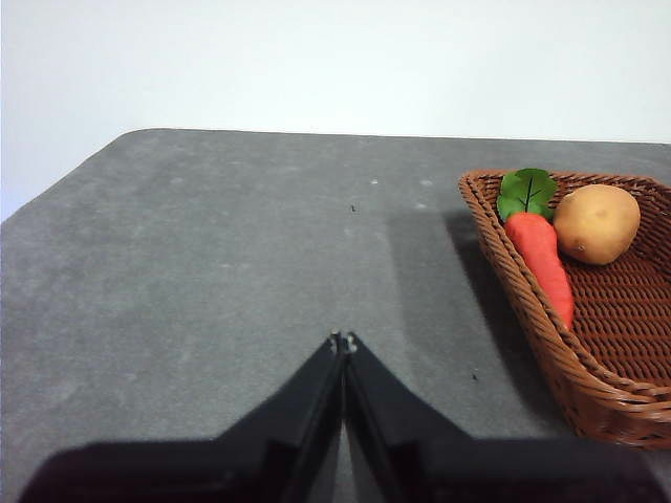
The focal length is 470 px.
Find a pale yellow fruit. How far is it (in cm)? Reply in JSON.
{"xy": [598, 219], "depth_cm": 38.0}
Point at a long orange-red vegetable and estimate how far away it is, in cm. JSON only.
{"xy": [532, 235], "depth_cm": 38.2}
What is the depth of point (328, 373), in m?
0.104
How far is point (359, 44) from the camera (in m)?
0.690
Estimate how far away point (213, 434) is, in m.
0.261
